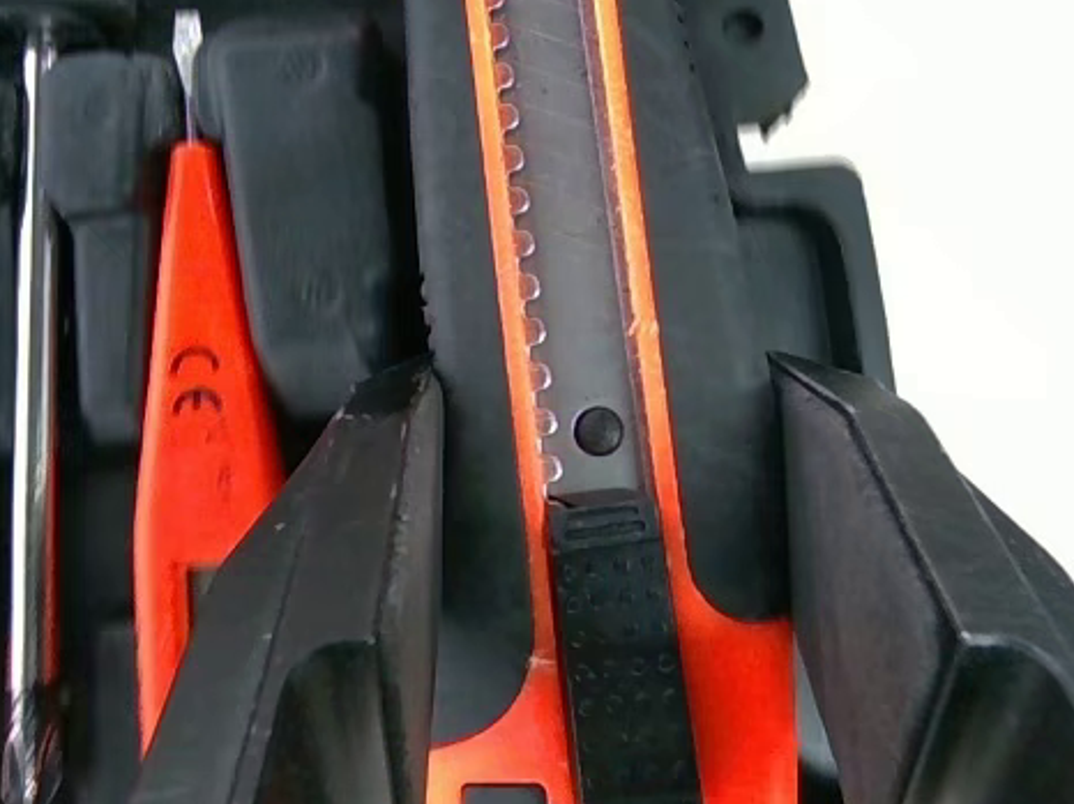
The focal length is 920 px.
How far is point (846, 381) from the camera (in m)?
0.10
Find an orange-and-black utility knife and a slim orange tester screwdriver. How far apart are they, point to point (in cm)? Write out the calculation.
Orange-and-black utility knife: pixel (588, 245), depth ≈ 10.1 cm
Slim orange tester screwdriver: pixel (206, 452), depth ≈ 10.0 cm
Offset in the image plane ≈ 4.8 cm
Depth offset = 10.1 - 10.0 = 0.1 cm
Distance = √(offset in the image plane² + depth offset²) = √(4.8² + 0.1²) = 4.8 cm
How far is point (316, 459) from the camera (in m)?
0.08
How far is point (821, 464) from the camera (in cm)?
8.7
